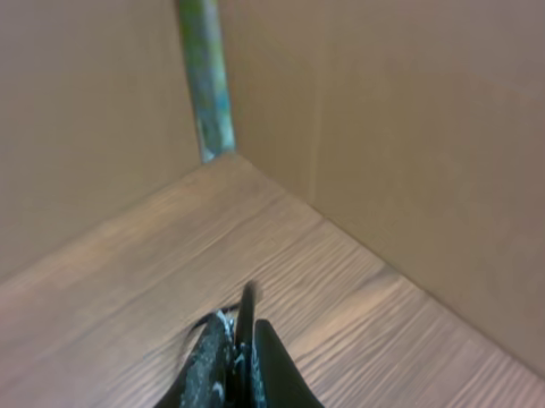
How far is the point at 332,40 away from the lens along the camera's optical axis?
1.364 ft

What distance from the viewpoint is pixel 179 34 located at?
52.6cm

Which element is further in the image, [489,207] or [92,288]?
[92,288]

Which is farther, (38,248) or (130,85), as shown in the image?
(38,248)

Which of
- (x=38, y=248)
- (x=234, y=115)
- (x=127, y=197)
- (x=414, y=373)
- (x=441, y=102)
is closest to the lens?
(x=441, y=102)

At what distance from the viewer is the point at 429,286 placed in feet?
1.713

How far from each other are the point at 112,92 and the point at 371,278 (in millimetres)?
458

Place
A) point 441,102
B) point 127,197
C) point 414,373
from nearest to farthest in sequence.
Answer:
1. point 441,102
2. point 414,373
3. point 127,197

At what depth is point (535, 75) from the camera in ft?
0.968

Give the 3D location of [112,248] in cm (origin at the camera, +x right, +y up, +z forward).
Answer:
(-26.5, -7.4, 59.5)

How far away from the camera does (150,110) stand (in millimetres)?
564

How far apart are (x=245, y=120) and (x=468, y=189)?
388 millimetres

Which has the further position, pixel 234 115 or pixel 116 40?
pixel 234 115

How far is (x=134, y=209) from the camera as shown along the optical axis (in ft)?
2.133

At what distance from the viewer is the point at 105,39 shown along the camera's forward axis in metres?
0.452

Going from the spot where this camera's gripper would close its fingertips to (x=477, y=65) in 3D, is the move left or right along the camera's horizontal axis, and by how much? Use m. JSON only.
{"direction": "right", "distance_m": 0.180}

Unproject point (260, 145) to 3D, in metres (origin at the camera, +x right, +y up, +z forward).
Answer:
(-0.022, 0.106, 0.666)

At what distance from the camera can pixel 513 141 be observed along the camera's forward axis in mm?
335

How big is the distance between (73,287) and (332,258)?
0.401 m

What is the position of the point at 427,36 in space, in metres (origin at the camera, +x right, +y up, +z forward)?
(0.138, 0.150, 0.336)

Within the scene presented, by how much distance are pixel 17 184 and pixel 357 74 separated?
465 millimetres

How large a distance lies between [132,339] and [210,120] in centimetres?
38.7

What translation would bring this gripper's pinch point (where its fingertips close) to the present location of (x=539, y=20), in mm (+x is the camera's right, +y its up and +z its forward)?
(198, 166, 180)

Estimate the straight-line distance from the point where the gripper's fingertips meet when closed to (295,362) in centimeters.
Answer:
41.3

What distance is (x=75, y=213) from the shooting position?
22.38 inches

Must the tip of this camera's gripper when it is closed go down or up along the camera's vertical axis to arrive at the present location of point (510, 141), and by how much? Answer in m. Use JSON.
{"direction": "up", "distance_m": 0.090}

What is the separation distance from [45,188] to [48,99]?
0.137 metres
